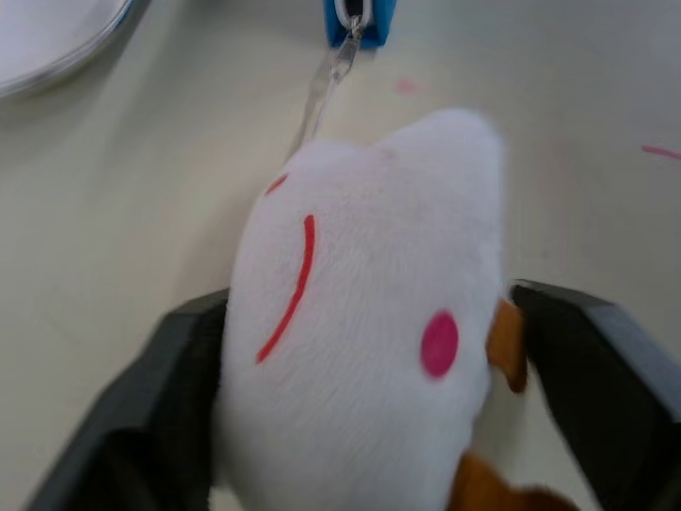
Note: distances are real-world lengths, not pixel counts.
1. What's the straight distance from the spot at pixel [418, 270] over to the spot at pixel [478, 373]?
0.9 inches
2. Less than 1 inch from the camera: is that where the spot at pixel [322, 419] is?
no
3. Estimate, in the real 3D scene, the distance from the spot at pixel [335, 193] to the spot at pixel [488, 333].
1.6 inches
4. How far away from the viewer does the spot at pixel [356, 45] sit?
5.9 inches
5. The spot at pixel [335, 193] is less than 2 inches from camera, true?
no
6. how far the spot at pixel [322, 419] from the spot at pixel [493, 369]
1.6 inches
